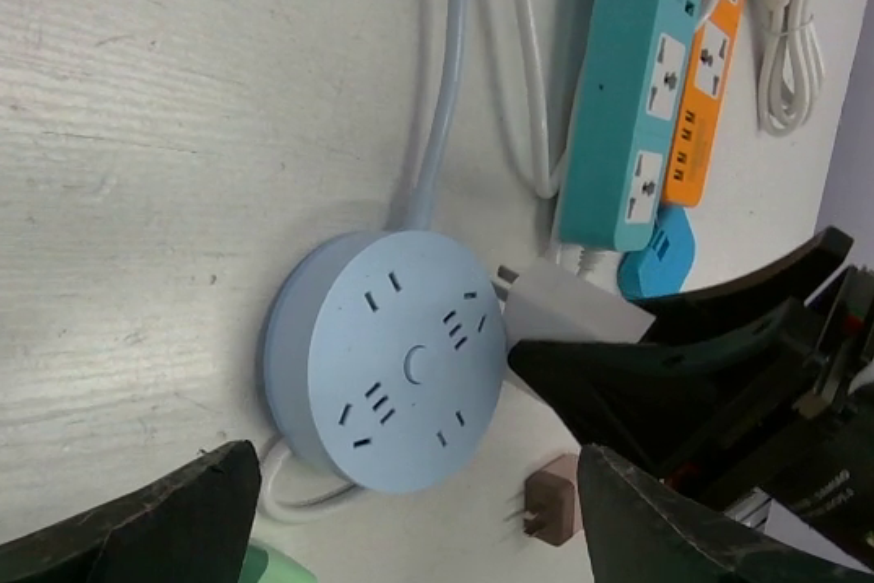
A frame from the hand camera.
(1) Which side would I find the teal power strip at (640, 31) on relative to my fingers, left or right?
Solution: Right
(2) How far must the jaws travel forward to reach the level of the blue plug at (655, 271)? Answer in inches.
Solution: 8.9 inches
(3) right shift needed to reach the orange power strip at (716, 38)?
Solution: Yes
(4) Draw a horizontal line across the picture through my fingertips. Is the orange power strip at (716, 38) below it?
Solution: No
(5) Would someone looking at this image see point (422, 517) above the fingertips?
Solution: No
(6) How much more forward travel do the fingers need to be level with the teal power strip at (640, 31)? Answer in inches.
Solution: 8.3 inches
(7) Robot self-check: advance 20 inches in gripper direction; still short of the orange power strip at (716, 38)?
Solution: No
